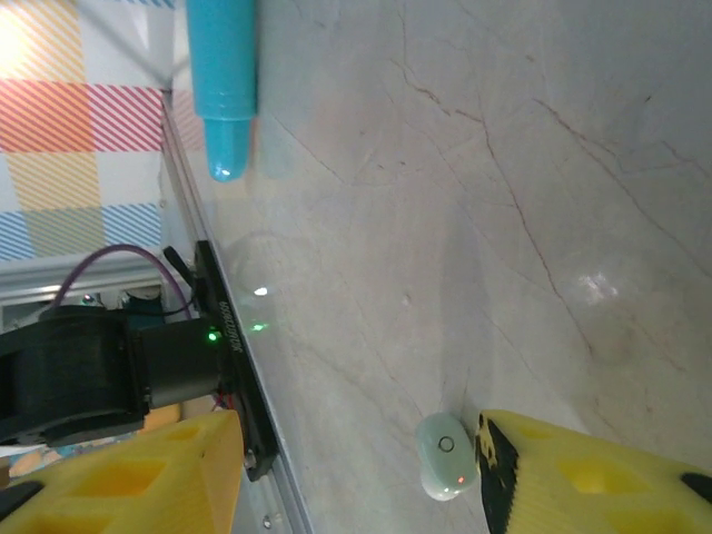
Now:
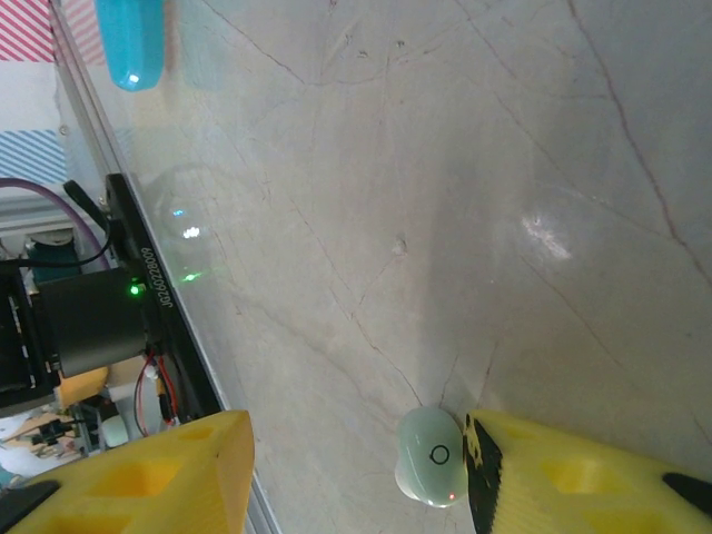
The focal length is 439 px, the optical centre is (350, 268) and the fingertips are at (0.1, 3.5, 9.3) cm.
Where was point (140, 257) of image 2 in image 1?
[218, 309]
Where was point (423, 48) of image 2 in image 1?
[415, 167]
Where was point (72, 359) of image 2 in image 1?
[160, 393]
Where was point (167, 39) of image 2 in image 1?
[251, 144]
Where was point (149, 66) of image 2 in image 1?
[237, 164]
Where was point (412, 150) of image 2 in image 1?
[412, 233]
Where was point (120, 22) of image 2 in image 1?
[219, 135]
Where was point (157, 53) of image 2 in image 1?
[243, 155]
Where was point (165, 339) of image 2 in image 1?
[234, 380]
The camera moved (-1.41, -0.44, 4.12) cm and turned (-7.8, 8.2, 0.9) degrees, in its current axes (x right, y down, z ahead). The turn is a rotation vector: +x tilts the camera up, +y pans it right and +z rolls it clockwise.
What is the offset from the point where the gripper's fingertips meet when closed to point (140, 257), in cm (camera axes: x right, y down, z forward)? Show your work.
Match in image 1: (218, 309)
Lens distortion: small
Without the rotation = (218, 309) rotated by (7.8, -8.2, -0.9) degrees = (147, 252)
Shift in x = 147 - 140 = 7 px, too small to triangulate
Depth by eye: about 28.9 cm
Right of the camera = (x - centre x) * depth / focal length = (140 - 350) * 28.9 / 439 = -13.8 cm
Down from the camera = (y - centre y) * depth / focal length = (257 - 268) * 28.9 / 439 = -0.7 cm
Offset = (right, down, depth) - fingertips = (-13.8, -0.7, 28.9) - (0.1, 3.5, 9.3) = (-13.9, -4.2, 19.6) cm
If I closed now, would that point be between the fingertips? no
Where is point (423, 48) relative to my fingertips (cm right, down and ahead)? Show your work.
Match in image 1: (415, 167)
Lens distortion: small
Without the rotation = (415, 167) rotated by (7.8, -8.2, -0.9) degrees = (351, 102)
Shift in x = 351 - 423 = -72 px
Pixels from centre = 351 - 350 = 1 px
Depth = (focal length * move right - pixels from centre * move ahead) / shift = (439 * (-1.41) - 1 * 4.12) / (-72) = (-618.99 - 4.12) / (-72) = -623.11 / (-72) = 8.7 cm
Right of the camera = (x - centre x) * depth / focal length = (423 - 350) * 8.7 / 439 = 1.4 cm
Down from the camera = (y - centre y) * depth / focal length = (48 - 268) * 8.7 / 439 = -4.4 cm
Offset = (right, down, depth) - fingertips = (1.4, -4.4, 8.7) - (0.1, 3.5, 9.3) = (1.3, -7.9, -0.6) cm
If I closed now, would that point be between the fingertips? no
